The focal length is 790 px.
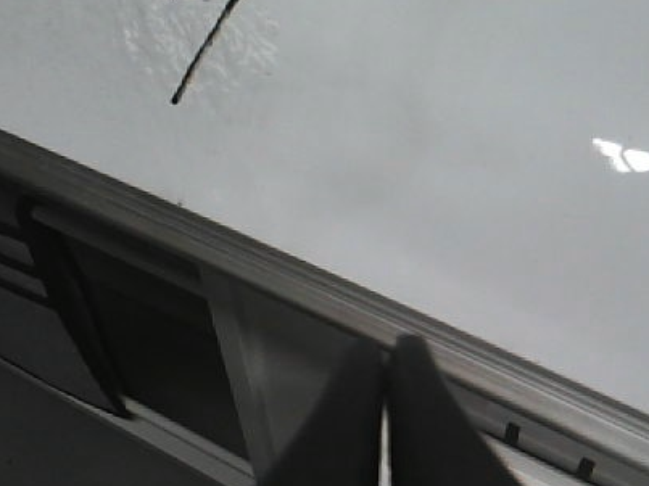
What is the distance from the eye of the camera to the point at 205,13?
0.336m

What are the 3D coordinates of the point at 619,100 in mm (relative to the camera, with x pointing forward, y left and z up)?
(266, -103, 49)

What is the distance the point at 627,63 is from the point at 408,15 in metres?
0.084

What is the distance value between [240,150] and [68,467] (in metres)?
0.982

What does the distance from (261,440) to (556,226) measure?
1.232 ft

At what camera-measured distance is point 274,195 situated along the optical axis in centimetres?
33.4

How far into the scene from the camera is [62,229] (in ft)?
1.696

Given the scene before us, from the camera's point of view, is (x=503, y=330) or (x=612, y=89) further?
(x=503, y=330)

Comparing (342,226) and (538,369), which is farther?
(342,226)

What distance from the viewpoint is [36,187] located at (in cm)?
38.2

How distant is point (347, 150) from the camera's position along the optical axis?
0.316 metres

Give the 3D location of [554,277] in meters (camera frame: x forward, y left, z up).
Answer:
(0.287, -0.085, -0.013)

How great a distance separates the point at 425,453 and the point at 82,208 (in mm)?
315

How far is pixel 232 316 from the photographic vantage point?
472 mm

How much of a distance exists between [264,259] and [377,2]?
11.7 cm

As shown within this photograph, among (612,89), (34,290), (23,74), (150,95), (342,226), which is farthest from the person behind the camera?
(34,290)

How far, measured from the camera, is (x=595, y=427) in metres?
0.286

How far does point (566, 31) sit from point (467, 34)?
3.6 centimetres

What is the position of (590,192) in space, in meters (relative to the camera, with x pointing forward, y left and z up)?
(0.276, -0.095, 0.018)

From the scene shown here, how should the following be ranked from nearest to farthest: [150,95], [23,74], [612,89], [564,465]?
[612,89], [150,95], [23,74], [564,465]

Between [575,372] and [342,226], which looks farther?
[342,226]

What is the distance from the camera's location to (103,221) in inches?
14.46

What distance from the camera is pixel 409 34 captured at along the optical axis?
0.296 metres
